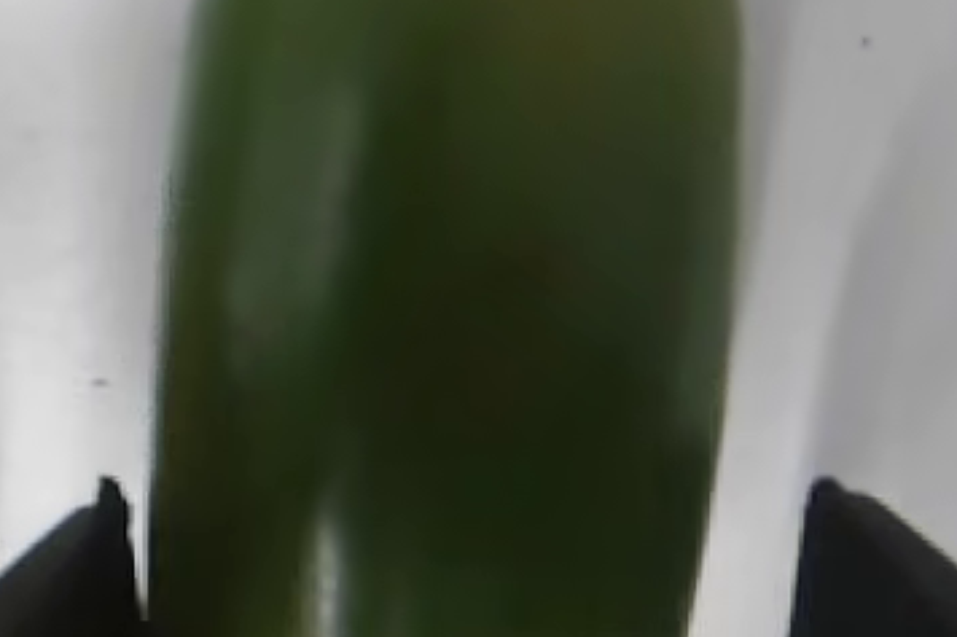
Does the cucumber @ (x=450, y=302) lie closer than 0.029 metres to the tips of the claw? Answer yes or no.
No
